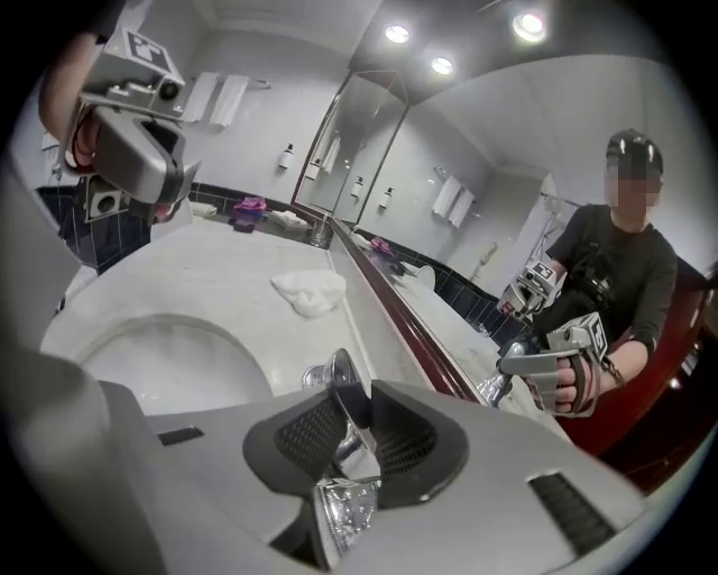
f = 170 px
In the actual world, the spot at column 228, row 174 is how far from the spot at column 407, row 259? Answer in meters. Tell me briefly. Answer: 1.60 metres or so.
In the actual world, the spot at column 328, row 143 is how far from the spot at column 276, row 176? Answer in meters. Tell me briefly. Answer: 0.78 metres or so.
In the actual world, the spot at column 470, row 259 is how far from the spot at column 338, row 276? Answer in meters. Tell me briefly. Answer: 1.57 metres or so.
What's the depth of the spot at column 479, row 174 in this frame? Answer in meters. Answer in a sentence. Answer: It's roughly 1.25 metres from the lens.
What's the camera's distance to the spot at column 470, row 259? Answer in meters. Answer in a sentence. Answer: The camera is 1.48 metres from the spot at column 470, row 259.
